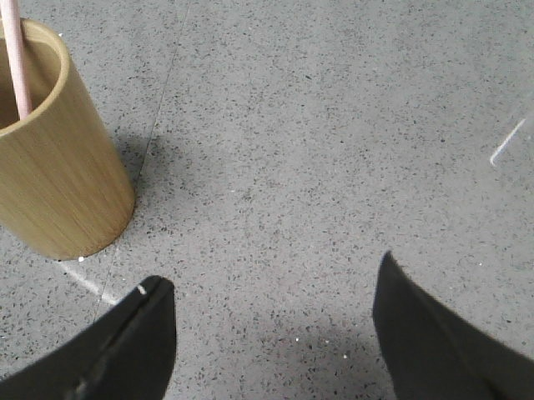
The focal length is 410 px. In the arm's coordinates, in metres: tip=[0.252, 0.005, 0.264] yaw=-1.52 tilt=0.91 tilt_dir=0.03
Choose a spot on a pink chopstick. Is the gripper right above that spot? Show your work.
Pink chopstick: pixel (12, 33)
Going straight down, the gripper lands at: (270, 378)
Gap right in the image ≈ -0.123 m
Gap up in the image ≈ 0.136 m
Image right, in the arm's axes = (cos(yaw), sin(yaw)) = (cos(-1.52), sin(-1.52)) = (0.051, -0.999)
Image up, in the arm's axes = (-sin(yaw), cos(yaw)) = (0.999, 0.051)
Move = gap right × image right + gap up × image up = -0.123 × (0.051, -0.999) + 0.136 × (0.999, 0.051) = (0.130, 0.130) m
Goal = tip + move = (0.252, 0.005) + (0.130, 0.130) = (0.382, 0.135) m
Distance to move = √(0.130² + 0.130²) = 0.184 m
Lined up (within 0.02 m)? 0.184 ≥ 0.02, so no
